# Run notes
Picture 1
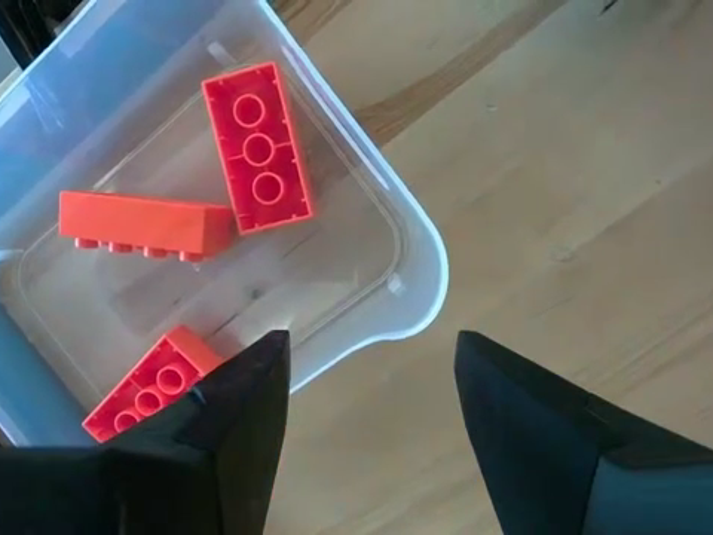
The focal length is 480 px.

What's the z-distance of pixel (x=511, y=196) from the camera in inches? 8.4 in
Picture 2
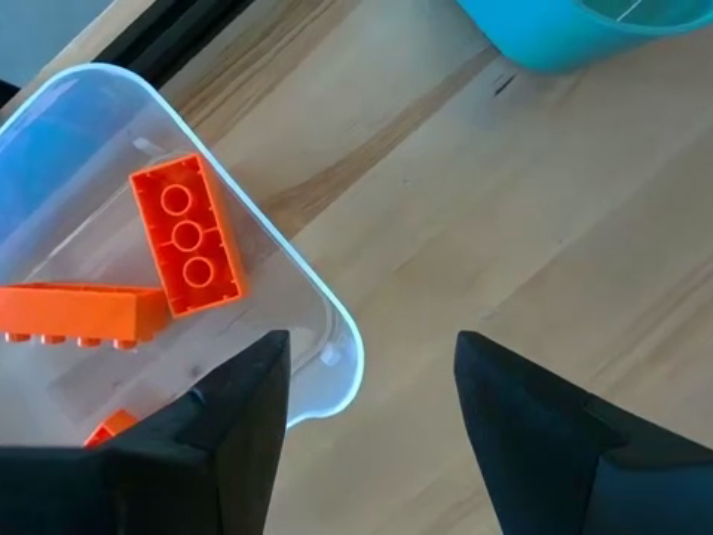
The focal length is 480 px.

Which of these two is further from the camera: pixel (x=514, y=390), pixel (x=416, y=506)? Pixel (x=416, y=506)
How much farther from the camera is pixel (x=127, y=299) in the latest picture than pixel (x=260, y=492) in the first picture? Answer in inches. 4.3 in
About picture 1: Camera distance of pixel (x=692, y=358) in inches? 8.4 in
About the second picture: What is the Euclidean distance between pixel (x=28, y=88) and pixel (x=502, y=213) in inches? 9.3 in
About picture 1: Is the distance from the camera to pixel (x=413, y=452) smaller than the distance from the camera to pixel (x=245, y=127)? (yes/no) No
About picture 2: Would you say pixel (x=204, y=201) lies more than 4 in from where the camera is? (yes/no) Yes
